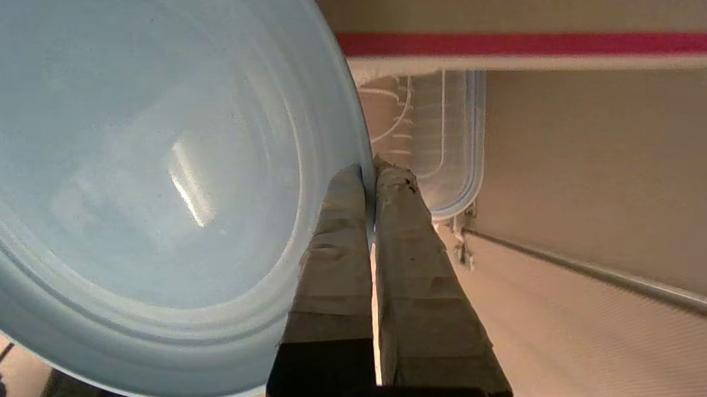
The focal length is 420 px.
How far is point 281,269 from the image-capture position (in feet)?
0.547

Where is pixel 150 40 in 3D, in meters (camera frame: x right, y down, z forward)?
(-0.075, -0.058, 0.148)

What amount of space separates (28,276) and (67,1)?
4.72 inches

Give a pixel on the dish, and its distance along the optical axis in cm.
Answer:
(112,159), 17.0 cm

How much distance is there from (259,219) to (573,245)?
0.673ft

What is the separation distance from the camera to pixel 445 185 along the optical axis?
35.8 centimetres

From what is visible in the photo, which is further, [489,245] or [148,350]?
[489,245]

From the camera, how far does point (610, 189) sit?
23.0 cm

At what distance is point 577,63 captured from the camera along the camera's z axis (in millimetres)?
171

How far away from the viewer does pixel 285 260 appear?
16.6 centimetres

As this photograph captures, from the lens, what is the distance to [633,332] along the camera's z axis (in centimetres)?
21.9

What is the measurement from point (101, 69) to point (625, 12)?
206mm

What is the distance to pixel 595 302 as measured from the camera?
0.815 ft

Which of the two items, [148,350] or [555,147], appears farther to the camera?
[555,147]

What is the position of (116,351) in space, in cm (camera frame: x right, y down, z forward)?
(-10.8, 7.0, 18.3)

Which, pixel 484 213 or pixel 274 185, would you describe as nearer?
pixel 274 185

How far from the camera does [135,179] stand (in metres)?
0.171

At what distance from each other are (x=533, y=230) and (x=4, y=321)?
1.052ft
